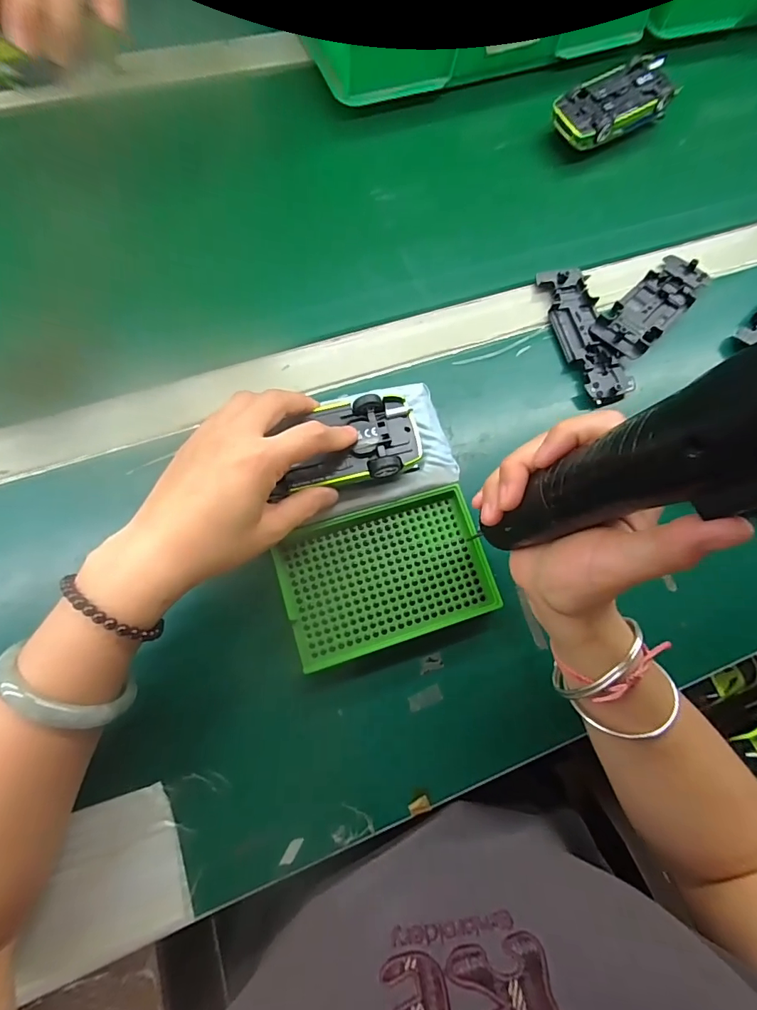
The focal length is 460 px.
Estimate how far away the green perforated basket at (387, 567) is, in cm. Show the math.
Edge pixels: (286, 612), (483, 546)
Physical size ≈ 14.5 cm
Size in pixels = √((483 - 286)² + (612 - 546)²) = 208 px
Depth = focal length · physical size / size in pixels = 460 · 14.5 / 208 = 32.1 cm
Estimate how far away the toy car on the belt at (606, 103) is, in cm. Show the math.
Edge pixels: (557, 132), (669, 78)
Physical size ≈ 12.3 cm
Size in pixels = √((669 - 557)² + (132 - 78)²) = 124 px
Depth = focal length · physical size / size in pixels = 460 · 12.3 / 124 = 45.6 cm
